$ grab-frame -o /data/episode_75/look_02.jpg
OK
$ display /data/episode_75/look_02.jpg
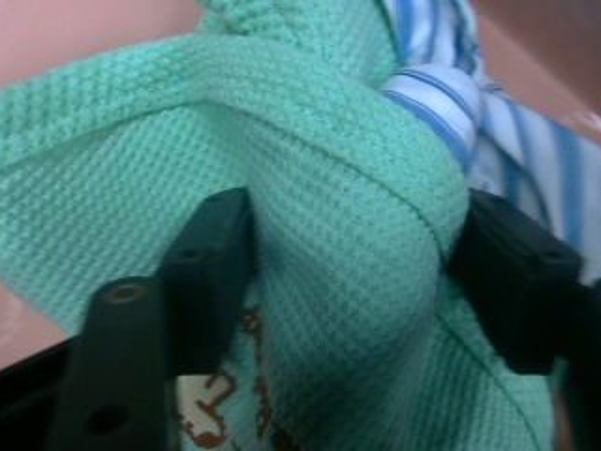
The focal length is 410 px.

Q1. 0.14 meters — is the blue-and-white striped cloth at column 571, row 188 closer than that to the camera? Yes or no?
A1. Yes.

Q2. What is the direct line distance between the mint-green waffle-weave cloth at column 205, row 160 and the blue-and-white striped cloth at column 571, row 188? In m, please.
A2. I get 0.086 meters.

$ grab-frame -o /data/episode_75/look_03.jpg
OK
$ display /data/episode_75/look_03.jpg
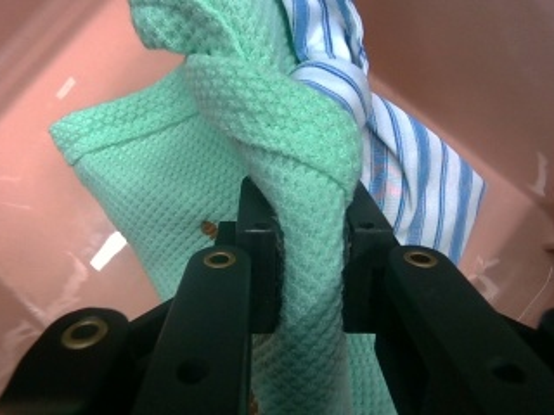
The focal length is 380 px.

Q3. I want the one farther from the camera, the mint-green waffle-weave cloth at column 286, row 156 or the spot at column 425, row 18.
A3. That would be the spot at column 425, row 18.

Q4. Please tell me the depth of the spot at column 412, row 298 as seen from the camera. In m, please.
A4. 0.065 meters from the camera.

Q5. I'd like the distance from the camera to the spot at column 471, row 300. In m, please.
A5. The spot at column 471, row 300 sits about 0.065 meters away.

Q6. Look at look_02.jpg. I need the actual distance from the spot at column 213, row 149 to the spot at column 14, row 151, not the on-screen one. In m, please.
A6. That's roughly 0.041 meters.

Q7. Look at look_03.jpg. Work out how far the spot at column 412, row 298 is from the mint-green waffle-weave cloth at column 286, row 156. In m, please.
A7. 0.040 meters

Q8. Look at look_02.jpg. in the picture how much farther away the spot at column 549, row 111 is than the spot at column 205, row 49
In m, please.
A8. 0.023 meters more distance.

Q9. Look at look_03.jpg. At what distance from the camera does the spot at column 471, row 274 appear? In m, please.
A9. The spot at column 471, row 274 sits about 0.153 meters away.

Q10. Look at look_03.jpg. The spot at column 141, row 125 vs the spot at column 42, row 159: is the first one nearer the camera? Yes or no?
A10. Yes.

